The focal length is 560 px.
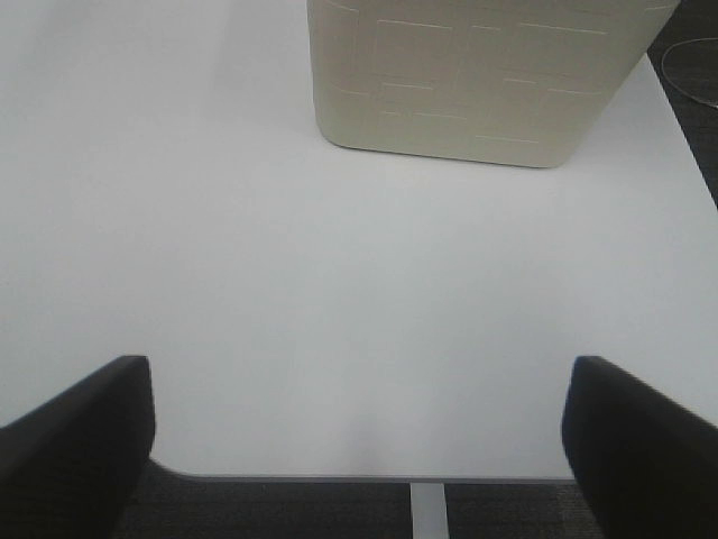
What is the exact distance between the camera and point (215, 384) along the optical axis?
30.9 cm

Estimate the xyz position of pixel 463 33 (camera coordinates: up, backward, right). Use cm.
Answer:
(12.4, -32.3, 6.0)

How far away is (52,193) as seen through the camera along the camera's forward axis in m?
0.387

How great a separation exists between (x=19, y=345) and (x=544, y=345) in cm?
30.1

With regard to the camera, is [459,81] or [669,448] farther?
[459,81]

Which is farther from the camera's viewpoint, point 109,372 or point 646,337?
point 646,337

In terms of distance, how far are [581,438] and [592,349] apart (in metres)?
0.246

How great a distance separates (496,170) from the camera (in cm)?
43.0

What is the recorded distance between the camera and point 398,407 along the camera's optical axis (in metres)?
0.307

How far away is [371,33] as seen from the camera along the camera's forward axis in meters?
0.329

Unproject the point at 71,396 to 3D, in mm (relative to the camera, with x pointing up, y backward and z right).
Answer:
(-25, -96, -49)

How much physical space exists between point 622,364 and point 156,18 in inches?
19.23

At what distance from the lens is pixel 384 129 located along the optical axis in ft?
1.318

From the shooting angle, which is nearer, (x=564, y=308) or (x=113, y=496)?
(x=113, y=496)

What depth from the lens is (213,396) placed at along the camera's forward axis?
0.304 meters

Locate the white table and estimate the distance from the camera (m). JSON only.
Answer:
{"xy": [226, 226], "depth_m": 0.379}

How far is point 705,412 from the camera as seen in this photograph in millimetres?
317

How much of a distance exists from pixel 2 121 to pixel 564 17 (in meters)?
0.401
